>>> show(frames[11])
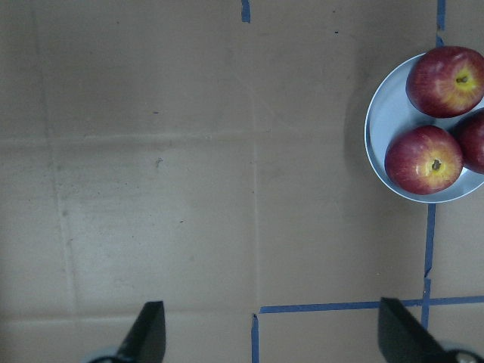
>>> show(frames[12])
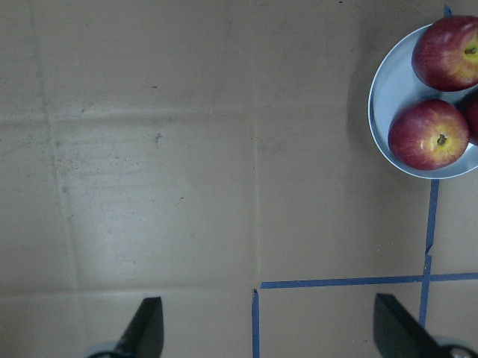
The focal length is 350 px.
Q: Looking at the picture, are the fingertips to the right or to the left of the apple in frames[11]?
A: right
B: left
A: B
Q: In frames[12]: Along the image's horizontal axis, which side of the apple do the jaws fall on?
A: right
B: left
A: B
